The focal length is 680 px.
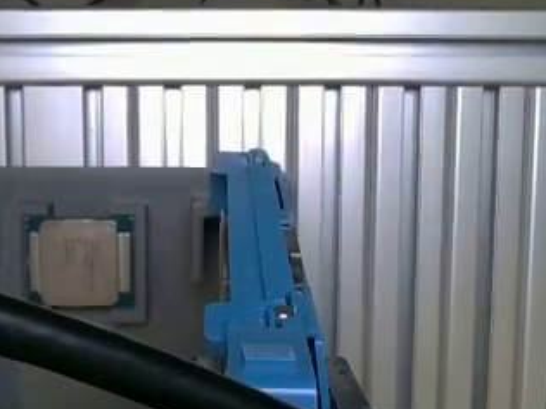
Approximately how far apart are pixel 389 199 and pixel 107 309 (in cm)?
15.2

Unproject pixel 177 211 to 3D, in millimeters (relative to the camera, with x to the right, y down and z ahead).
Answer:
(-48, 3, 334)

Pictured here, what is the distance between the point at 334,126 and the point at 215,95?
0.06 m

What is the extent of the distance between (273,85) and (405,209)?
9.2 centimetres

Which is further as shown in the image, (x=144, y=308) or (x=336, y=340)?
(x=336, y=340)

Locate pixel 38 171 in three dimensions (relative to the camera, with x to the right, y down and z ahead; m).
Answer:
(-0.116, -0.016, 0.329)

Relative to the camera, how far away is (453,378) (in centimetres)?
36.2

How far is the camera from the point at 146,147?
13.28 inches

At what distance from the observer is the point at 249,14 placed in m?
0.34

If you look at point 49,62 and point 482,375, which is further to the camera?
point 482,375

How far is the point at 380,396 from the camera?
0.36 meters

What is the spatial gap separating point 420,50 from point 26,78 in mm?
197

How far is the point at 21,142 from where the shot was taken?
333 millimetres

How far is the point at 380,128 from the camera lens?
13.72 inches

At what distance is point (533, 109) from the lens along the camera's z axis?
0.35m

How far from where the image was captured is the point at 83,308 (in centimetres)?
32.8
